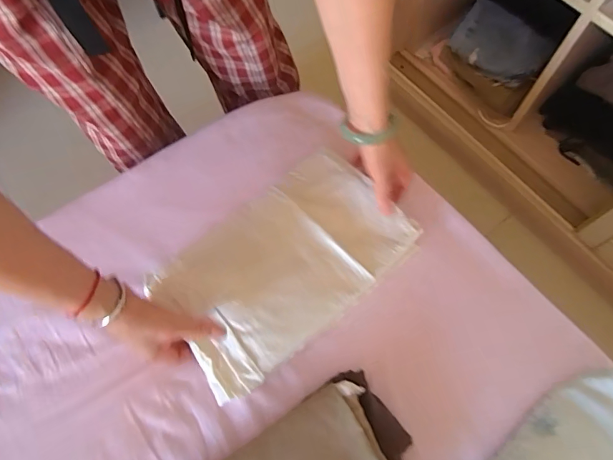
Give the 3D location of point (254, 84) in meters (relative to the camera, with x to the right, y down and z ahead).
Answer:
(-0.090, -0.257, 0.727)

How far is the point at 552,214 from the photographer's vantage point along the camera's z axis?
0.969m

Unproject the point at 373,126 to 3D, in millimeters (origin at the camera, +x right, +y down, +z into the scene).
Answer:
(75, -116, 461)

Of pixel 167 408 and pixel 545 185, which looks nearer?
pixel 167 408

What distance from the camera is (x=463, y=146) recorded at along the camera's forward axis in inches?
42.79

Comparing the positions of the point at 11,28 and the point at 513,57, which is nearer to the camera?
the point at 11,28

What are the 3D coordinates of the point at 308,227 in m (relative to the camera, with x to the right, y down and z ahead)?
(0.003, -0.003, 0.529)

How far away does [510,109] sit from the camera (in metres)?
0.997

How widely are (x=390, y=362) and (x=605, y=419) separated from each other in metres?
0.233

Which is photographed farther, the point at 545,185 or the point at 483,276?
the point at 545,185

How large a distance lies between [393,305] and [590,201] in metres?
0.717

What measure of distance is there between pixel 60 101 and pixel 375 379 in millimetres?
532

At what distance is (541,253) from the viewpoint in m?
1.056

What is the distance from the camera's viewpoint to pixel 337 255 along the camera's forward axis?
517mm

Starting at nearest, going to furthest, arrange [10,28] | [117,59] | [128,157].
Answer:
[10,28] < [117,59] < [128,157]

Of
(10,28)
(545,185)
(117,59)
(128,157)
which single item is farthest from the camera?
(545,185)

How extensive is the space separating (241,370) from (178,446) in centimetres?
10.7

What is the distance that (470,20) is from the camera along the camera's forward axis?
991 mm

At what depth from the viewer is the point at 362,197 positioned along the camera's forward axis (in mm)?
561

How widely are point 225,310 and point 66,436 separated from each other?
214 mm

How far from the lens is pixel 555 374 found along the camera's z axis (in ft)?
1.560

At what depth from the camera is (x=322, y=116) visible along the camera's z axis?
639mm

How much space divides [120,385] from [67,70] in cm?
38.2
